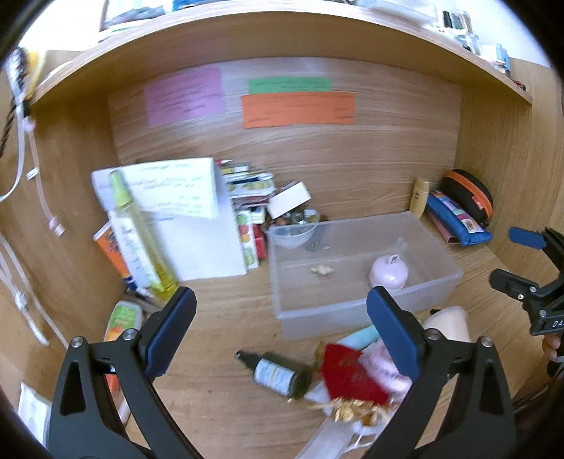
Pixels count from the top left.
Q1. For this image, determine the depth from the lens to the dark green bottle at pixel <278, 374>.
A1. 17.8 cm.

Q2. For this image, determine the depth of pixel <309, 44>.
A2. 22.8 cm.

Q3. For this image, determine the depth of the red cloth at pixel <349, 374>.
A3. 15.7 cm.

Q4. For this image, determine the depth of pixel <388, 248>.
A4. 38.2 cm.

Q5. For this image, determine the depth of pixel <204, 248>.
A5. 32.1 cm.

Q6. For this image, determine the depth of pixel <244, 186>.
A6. 31.6 cm.

